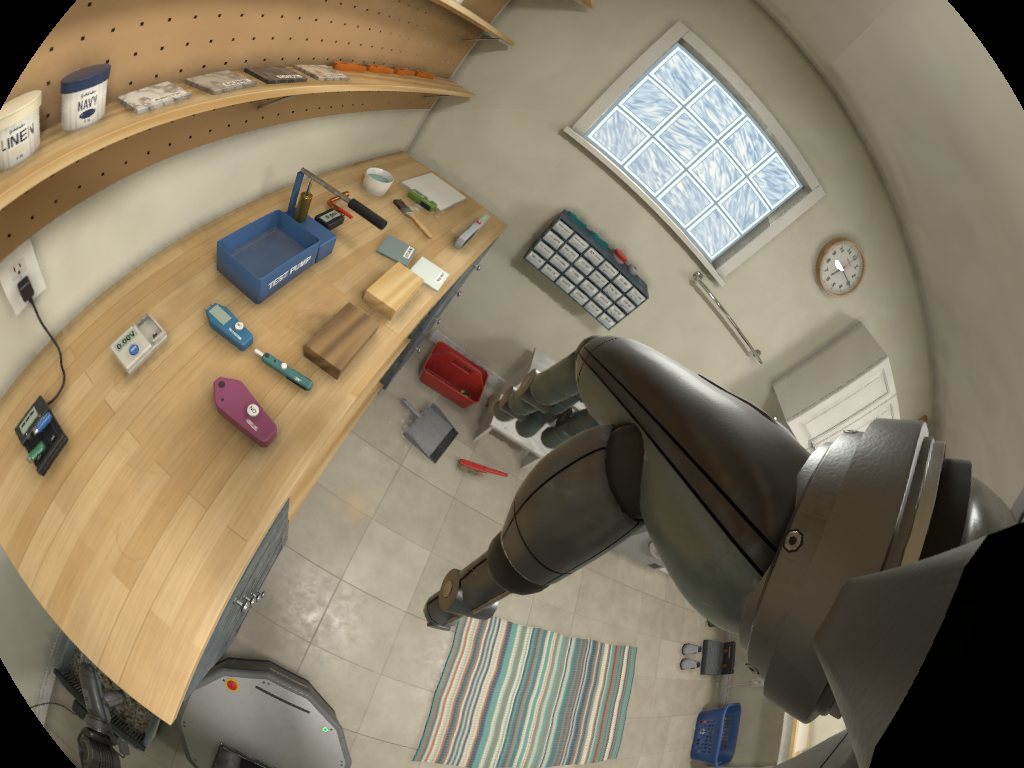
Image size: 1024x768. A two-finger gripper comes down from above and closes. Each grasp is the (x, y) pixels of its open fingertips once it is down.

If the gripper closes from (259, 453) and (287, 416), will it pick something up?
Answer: No

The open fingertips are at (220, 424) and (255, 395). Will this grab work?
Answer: Yes

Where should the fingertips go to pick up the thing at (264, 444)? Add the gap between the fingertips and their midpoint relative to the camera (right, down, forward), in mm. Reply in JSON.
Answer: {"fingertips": [[230, 433], [260, 398]], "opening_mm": 87, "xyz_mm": [-458, 54, 479]}

